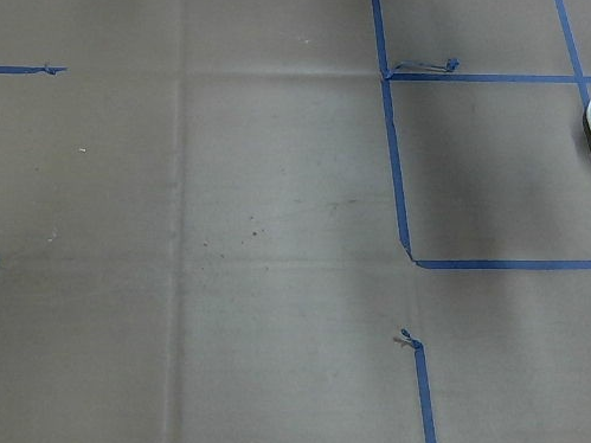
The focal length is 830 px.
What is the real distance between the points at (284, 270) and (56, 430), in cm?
27.0
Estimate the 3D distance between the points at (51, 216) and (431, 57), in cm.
48.2
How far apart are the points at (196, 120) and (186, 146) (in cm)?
3.7
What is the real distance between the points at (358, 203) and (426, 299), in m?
0.12
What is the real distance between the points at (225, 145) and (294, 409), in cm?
29.6
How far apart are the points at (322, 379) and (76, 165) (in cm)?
34.8
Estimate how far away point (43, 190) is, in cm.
89.3
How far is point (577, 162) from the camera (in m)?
0.94
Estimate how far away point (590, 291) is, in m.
0.86
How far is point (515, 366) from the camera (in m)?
0.82
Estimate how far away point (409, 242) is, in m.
0.88
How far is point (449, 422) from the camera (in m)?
0.79
